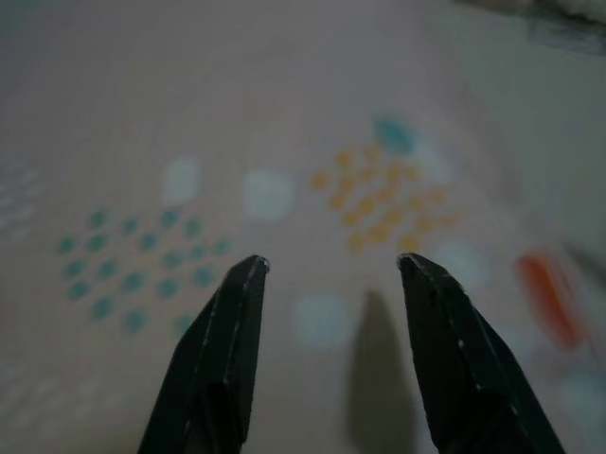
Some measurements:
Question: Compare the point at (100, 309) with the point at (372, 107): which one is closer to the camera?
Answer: the point at (100, 309)

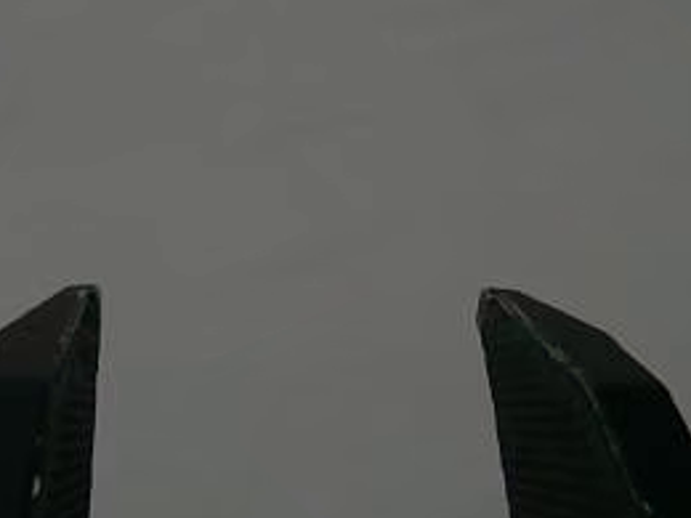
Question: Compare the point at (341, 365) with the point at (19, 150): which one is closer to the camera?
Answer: the point at (341, 365)

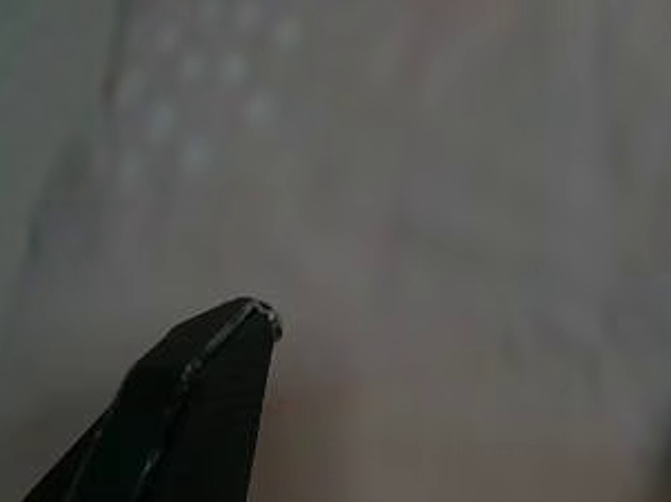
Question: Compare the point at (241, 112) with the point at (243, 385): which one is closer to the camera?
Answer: the point at (243, 385)

